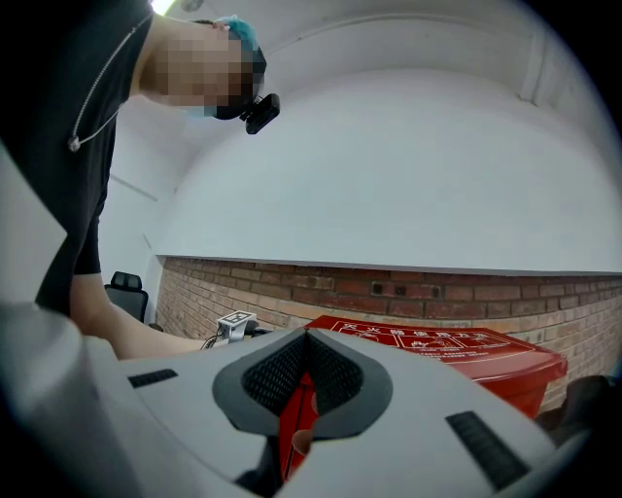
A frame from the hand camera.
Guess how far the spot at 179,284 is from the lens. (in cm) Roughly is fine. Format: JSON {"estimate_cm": 110}
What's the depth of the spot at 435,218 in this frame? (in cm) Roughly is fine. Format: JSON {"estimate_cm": 32}
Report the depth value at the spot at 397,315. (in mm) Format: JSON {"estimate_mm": 406}
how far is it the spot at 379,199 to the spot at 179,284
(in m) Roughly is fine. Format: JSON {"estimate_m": 1.68}
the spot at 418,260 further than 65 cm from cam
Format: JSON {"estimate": false}
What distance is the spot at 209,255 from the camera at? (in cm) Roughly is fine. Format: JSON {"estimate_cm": 67}
